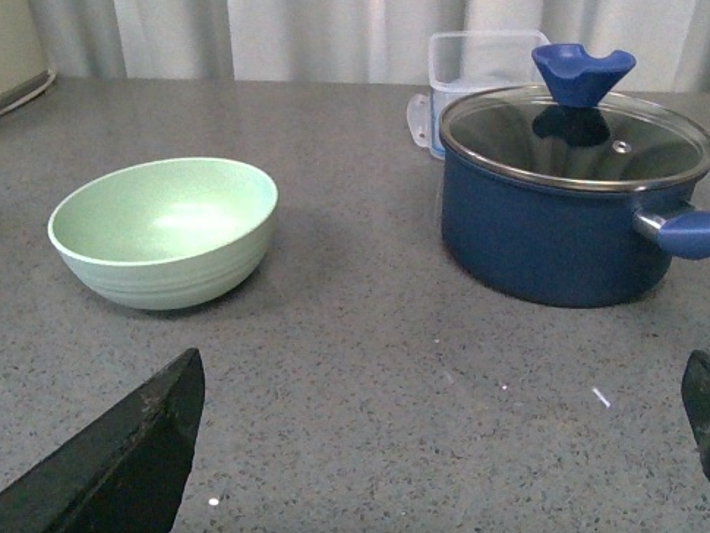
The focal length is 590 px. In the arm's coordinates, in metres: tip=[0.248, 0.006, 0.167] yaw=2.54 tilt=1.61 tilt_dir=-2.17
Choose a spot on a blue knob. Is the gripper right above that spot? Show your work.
Blue knob: at (583, 72)
Going straight down, the gripper lands: below the image
Gap right in the image ≈ 0.105 m
Gap up in the image ≈ 0.266 m
Image right, in the arm's axes = (cos(yaw), sin(yaw)) = (cos(2.54), sin(2.54)) = (-0.824, 0.566)
Image up, in the arm's axes = (-sin(yaw), cos(yaw)) = (-0.566, -0.824)
Move = gap right × image right + gap up × image up = 0.105 × (-0.824, 0.566) + 0.266 × (-0.566, -0.824) = (-0.237, -0.160) m
New position = tip + move = (0.248, 0.006) + (-0.237, -0.160) = (0.011, -0.154) m
Distance to move = √((-0.237)² + (-0.160)²) = 0.286 m
Lined up (within 0.02 m)? 0.286 ≥ 0.02, so no
